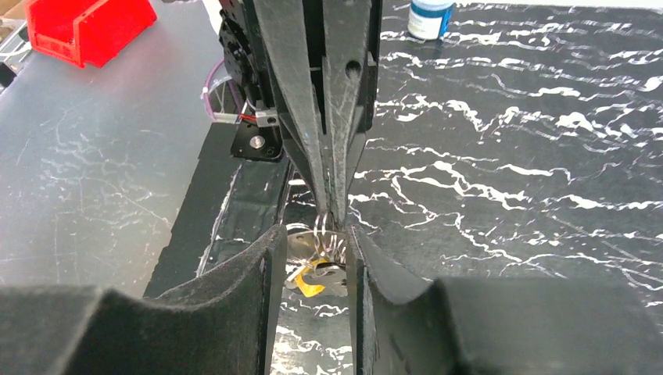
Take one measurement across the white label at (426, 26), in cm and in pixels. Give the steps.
Actual size ~ 4.9 cm
Endpoints: (409, 22), (439, 30)
Size in pixels = sqrt((439 - 409)**2 + (30 - 22)**2) = 31 px
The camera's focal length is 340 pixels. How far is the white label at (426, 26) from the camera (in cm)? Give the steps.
Distance = focal length * actual size / size in pixels = 340 * 4.9 / 31 = 53.7 cm
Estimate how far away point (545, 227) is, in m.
0.38
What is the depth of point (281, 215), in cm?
40.4
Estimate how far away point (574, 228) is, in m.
0.37
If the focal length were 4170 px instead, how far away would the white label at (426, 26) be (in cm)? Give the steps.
Distance = focal length * actual size / size in pixels = 4170 * 4.9 / 31 = 659.1 cm
